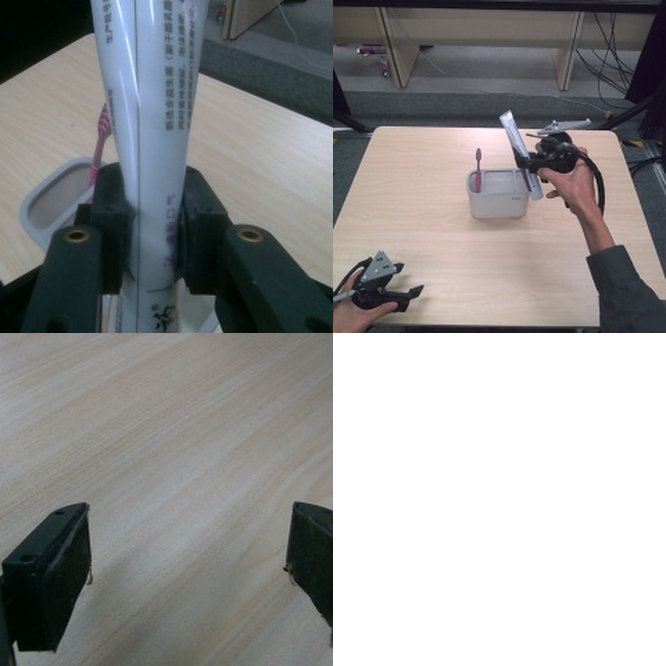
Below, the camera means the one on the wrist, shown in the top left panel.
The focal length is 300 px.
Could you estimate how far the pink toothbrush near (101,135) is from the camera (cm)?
It's about 20.5 centimeters away.
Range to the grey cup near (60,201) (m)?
0.229 meters, roughly.
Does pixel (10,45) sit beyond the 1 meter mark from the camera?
nope
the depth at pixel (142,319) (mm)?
Maybe 91 millimeters.
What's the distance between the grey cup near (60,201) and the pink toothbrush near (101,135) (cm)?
Around 6.8 centimeters.
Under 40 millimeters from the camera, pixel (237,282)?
nope
